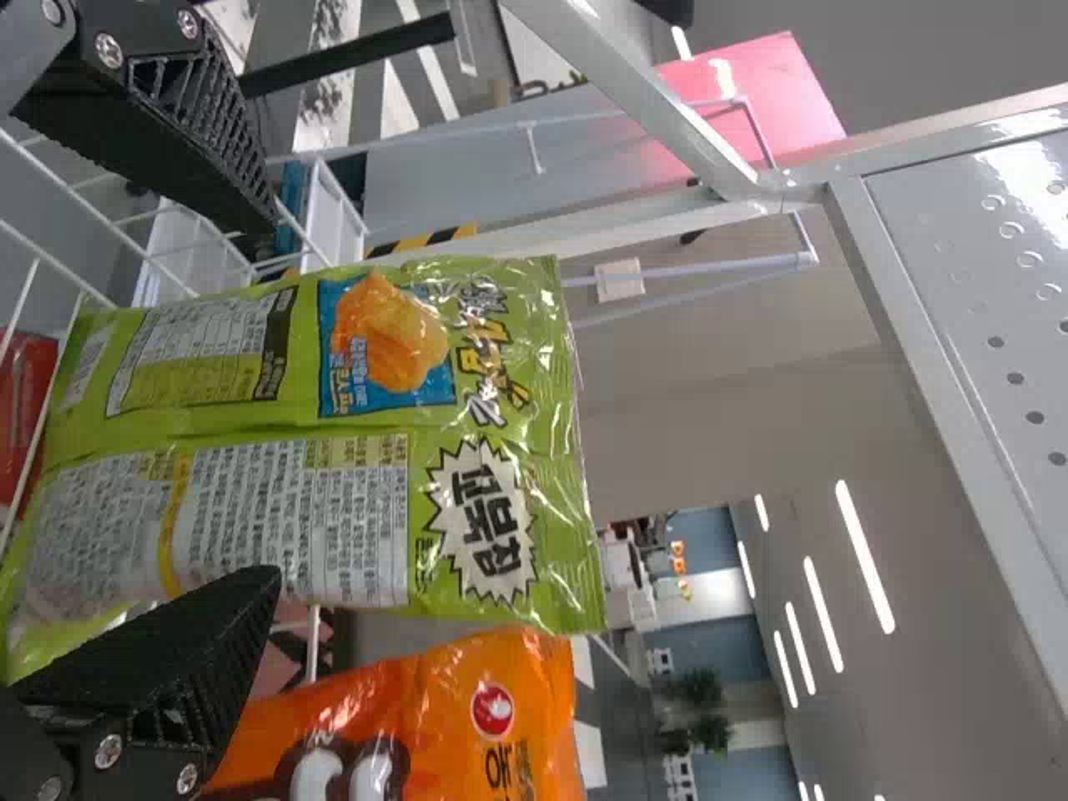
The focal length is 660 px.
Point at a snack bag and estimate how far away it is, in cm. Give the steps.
Position in the image: (361, 429)
Edges: (47, 445), (578, 445)
Size in pixels = 578 − 47 = 531 px
True size ≈ 19.5 cm
Depth = focal length × true size / size in pixels = 660 × 19.5 / 531 = 24.2 cm
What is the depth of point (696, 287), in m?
1.501
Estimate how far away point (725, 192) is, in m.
0.299
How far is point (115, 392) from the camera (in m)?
0.239
